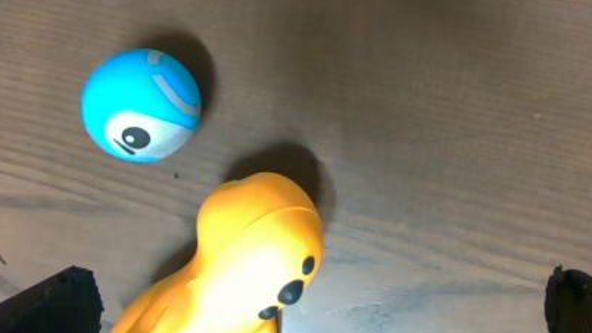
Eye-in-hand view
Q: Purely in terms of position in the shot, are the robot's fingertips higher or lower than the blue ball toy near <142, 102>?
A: Lower
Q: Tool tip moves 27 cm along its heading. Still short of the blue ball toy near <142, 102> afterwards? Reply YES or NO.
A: NO
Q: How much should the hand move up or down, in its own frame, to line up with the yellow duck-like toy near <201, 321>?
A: Down by 10.0 cm
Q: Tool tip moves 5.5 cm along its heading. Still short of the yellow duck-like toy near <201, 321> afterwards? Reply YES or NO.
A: YES
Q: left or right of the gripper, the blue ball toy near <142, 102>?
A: Left
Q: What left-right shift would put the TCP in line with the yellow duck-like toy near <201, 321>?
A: Left by 5.1 cm
